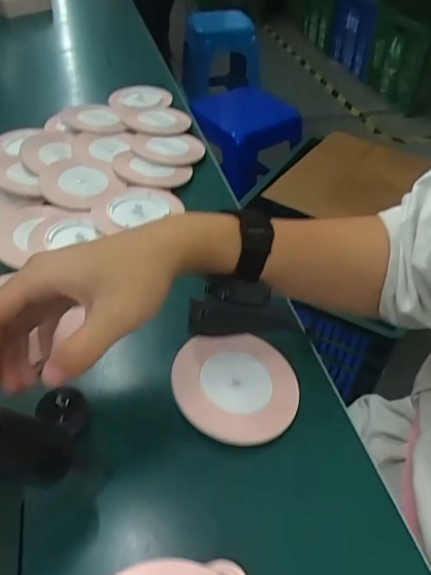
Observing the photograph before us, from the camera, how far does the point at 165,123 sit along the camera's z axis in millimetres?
654

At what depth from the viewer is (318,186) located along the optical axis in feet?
3.767

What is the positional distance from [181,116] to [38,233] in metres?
0.311

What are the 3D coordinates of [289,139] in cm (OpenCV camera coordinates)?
(20.8, -41.7, 128.7)

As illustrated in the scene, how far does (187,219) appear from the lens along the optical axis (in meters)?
0.313

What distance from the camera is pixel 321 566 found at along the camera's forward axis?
0.934ft

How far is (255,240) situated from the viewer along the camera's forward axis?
0.325 meters

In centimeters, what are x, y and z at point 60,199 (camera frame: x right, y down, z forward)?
(-17.7, -10.1, 52.3)

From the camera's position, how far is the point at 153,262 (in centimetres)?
28.7

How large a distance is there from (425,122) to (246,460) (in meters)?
2.106

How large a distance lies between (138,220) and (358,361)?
0.611 m

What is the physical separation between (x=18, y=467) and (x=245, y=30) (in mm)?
1906

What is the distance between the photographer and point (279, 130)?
4.248ft

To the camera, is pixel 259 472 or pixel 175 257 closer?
pixel 175 257

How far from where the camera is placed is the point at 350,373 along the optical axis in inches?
36.73

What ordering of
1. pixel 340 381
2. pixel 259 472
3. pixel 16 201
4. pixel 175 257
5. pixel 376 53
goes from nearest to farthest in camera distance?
pixel 175 257 < pixel 259 472 < pixel 16 201 < pixel 340 381 < pixel 376 53

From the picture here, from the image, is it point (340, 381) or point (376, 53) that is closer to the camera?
point (340, 381)

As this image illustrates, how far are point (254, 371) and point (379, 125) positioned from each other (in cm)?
210.7

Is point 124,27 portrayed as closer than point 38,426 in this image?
No

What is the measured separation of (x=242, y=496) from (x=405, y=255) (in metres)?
0.215

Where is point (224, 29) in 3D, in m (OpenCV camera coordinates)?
(0.033, -0.970, 1.716)

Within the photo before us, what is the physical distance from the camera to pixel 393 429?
46.2 cm

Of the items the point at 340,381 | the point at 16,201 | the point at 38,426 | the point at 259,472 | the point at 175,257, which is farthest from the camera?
the point at 340,381
